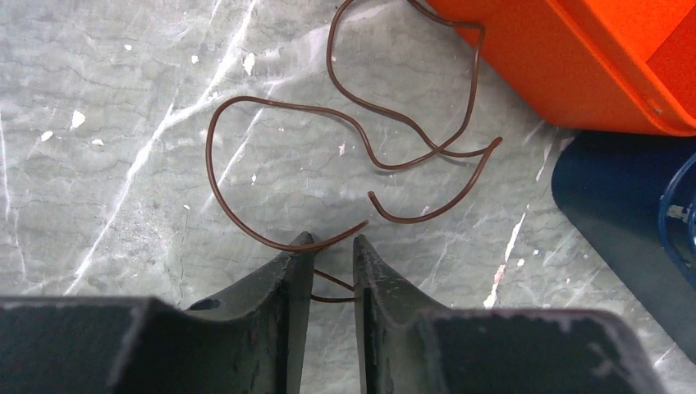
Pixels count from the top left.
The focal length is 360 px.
The left-right offset of the orange tray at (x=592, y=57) with respect to the end effector is 3 inches right.
